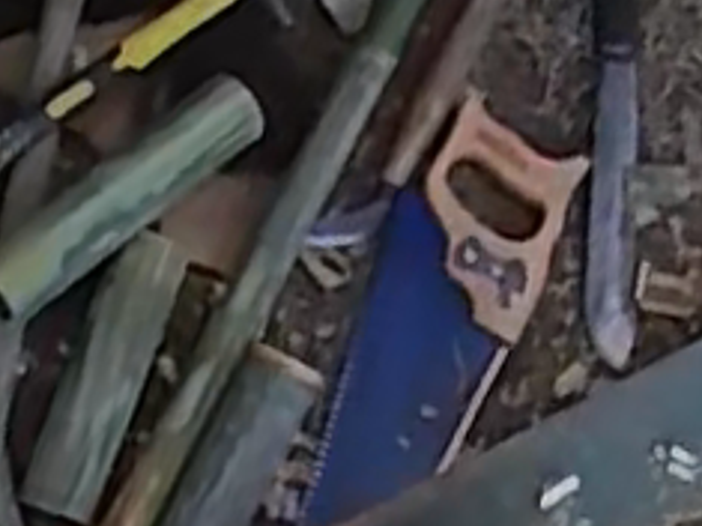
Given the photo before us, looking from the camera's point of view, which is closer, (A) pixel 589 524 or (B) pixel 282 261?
(A) pixel 589 524

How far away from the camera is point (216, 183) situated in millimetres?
1403

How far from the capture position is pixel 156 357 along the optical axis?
136.7 cm

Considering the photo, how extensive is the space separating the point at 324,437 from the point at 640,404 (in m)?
0.257

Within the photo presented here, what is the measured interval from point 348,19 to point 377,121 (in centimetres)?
10.4

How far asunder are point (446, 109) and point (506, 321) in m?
0.189

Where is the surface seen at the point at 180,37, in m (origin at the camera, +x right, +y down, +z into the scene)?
(-0.143, -0.190, 1.425)

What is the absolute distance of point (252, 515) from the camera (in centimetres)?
130.2

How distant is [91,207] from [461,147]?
1.043 feet

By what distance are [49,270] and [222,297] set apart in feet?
0.539

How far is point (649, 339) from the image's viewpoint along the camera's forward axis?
1.329m

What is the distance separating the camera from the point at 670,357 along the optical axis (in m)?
1.273

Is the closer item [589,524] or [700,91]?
[589,524]

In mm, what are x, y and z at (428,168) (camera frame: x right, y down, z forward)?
(64, -77, 1391)

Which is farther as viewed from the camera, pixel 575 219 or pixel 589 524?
pixel 575 219

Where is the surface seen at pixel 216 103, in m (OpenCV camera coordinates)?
(-0.105, -0.125, 1.326)

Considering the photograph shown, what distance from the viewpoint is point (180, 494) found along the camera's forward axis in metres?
1.305

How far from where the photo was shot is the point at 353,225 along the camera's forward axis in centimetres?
139.2

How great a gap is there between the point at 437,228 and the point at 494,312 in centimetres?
8.4

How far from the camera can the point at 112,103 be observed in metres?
1.381

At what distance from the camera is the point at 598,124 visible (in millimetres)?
1389
